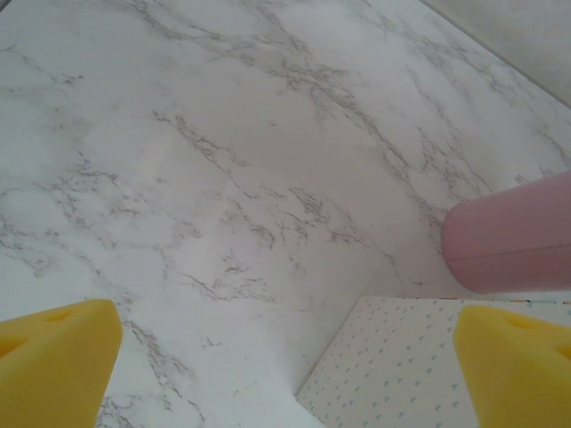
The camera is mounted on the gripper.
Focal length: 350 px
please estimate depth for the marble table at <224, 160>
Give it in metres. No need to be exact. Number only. 0.32
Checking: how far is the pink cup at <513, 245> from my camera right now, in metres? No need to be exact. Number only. 0.30
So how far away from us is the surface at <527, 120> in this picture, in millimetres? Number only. 477
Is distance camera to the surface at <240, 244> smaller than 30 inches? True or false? True.
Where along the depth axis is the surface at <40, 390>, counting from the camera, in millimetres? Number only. 67
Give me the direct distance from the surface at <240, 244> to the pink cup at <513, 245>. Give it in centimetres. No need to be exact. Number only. 24
